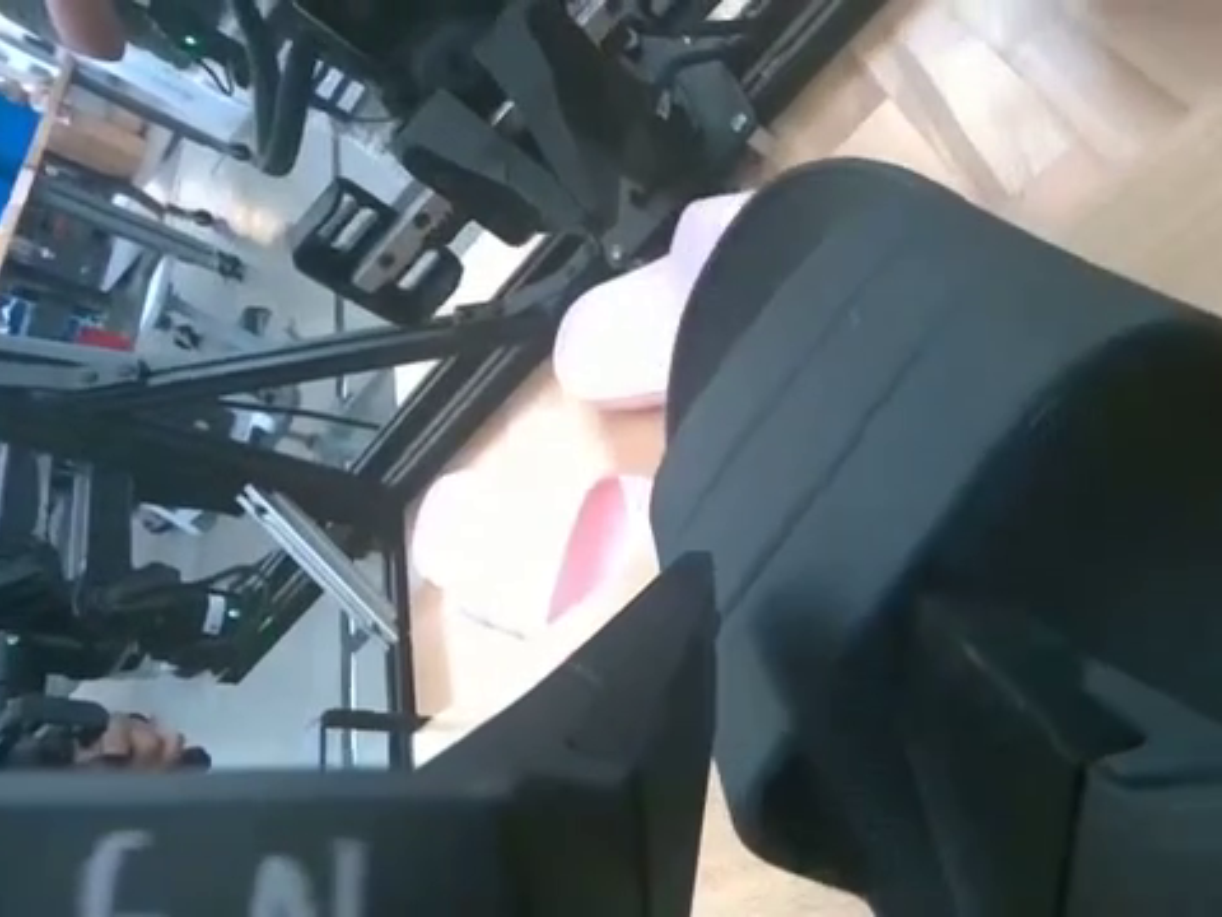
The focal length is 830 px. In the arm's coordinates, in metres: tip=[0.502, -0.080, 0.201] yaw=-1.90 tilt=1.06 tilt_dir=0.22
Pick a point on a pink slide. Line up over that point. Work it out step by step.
Pink slide: at (619, 329)
Going straight down, the gripper lands at: (817, 596)
Gap right in the picture: about -0.232 m
Gap up in the picture: about 0.231 m
Picture right, in the arm's axes = (cos(yaw), sin(yaw)) = (cos(-1.90), sin(-1.90)) = (-0.323, -0.946)
Picture up, in the arm's axes = (-sin(yaw), cos(yaw)) = (0.946, -0.323)
Move = gap right * picture right + gap up * picture up = -0.232 * (-0.323, -0.946) + 0.231 * (0.946, -0.323) = (0.293, 0.145) m
Goal = tip + move = (0.502, -0.080) + (0.293, 0.145) = (0.795, 0.065) m
Distance to move = sqrt(0.293^2 + 0.145^2) = 0.327 m
Lined up already (within 0.02 m)? 0.327 >= 0.02, so no
